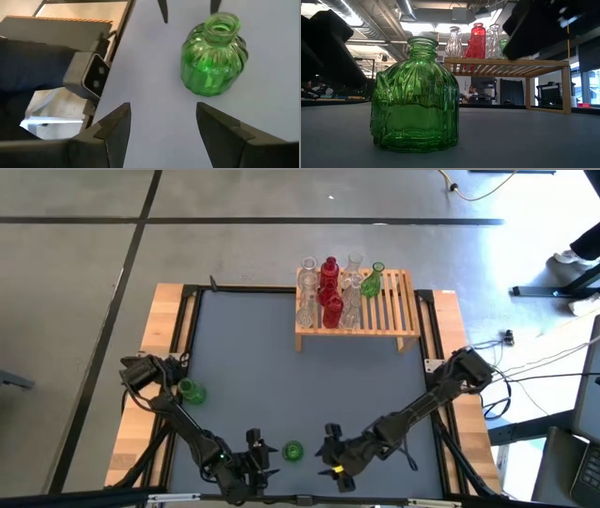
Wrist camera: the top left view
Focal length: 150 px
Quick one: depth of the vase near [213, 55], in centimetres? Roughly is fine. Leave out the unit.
14
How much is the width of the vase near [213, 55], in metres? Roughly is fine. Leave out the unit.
0.06
